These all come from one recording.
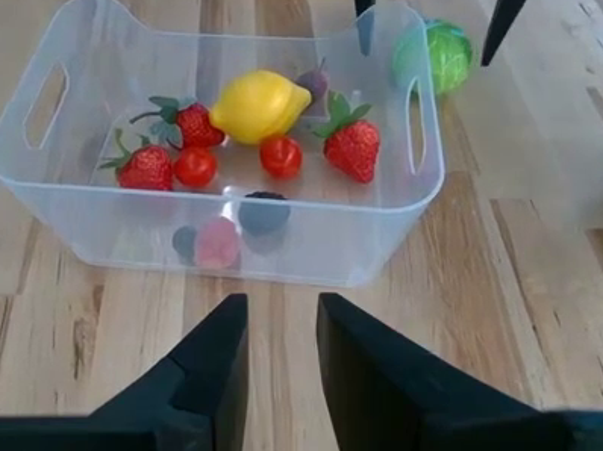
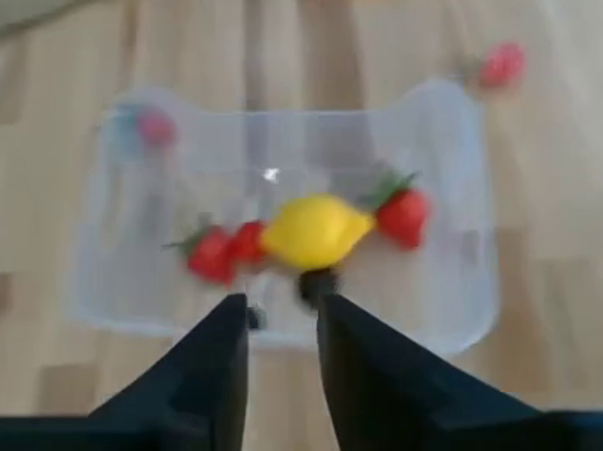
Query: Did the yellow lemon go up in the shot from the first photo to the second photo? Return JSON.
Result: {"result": "no"}
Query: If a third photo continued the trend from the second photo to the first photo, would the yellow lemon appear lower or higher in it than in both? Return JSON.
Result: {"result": "higher"}
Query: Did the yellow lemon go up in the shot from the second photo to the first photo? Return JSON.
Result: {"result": "yes"}
